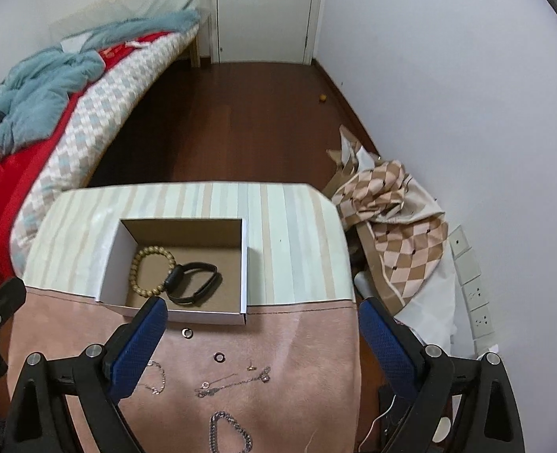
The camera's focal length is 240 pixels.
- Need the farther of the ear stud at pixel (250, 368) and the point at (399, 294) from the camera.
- the point at (399, 294)
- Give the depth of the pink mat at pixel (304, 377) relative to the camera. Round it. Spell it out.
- twenty-seven centimetres
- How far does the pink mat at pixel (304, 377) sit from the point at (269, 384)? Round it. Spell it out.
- four centimetres
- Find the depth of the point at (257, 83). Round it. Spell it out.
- one hundred sixty-one centimetres
